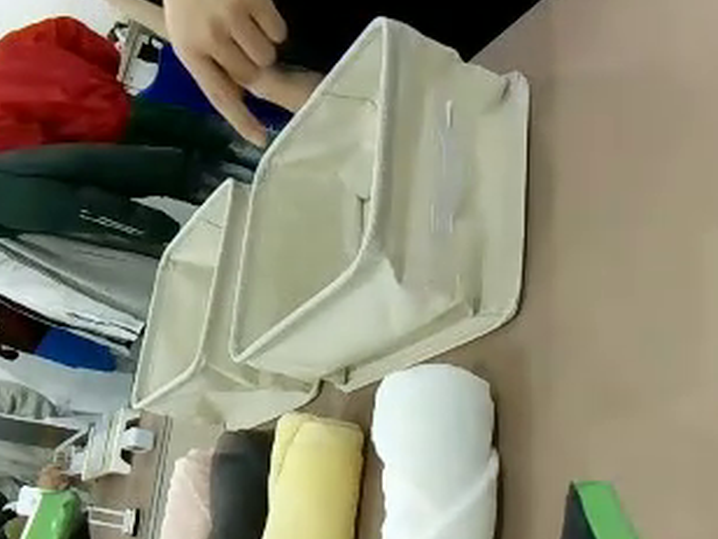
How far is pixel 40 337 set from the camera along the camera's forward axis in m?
5.158

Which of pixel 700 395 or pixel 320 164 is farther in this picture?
pixel 320 164

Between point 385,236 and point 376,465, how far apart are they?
9.62 inches

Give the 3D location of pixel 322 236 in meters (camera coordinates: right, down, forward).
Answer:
(-0.036, -0.033, 0.839)

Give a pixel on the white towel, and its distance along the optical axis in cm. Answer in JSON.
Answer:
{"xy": [430, 519], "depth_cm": 50.2}

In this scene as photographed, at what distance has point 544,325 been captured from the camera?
561mm

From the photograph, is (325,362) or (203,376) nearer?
(325,362)

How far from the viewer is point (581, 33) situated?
0.612 meters

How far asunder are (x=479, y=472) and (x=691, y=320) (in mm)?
168

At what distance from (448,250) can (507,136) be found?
117 mm

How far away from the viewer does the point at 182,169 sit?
7.336ft

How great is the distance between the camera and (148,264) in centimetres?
235.4

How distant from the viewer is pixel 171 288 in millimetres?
1079

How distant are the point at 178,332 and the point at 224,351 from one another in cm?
26.1

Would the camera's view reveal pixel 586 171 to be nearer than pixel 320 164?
Yes

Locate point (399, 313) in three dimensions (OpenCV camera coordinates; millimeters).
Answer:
(29, 31, 595)

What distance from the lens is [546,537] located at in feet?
1.628

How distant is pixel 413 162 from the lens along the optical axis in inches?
23.28
